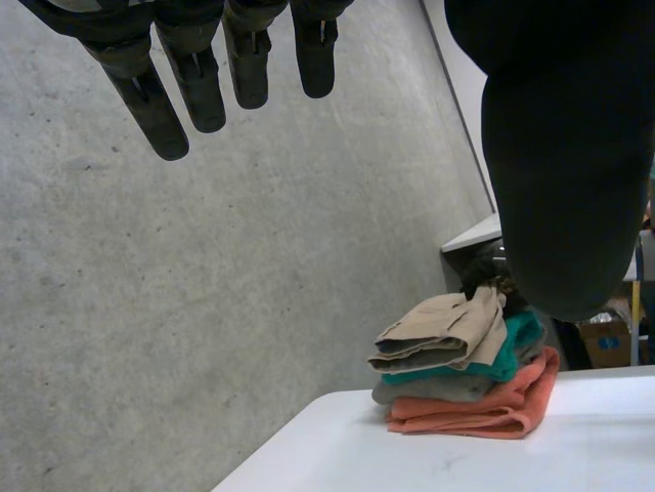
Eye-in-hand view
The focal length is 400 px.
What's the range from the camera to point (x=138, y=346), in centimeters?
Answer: About 63.0 cm from the camera.
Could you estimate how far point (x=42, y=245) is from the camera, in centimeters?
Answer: Approximately 56.1 cm.
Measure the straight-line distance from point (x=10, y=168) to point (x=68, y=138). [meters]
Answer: Around 0.100 m.
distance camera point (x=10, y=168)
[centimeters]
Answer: Close to 55.6 cm.
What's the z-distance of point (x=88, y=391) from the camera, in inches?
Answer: Its depth is about 22.0 in.
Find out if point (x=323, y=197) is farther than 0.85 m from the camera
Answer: yes
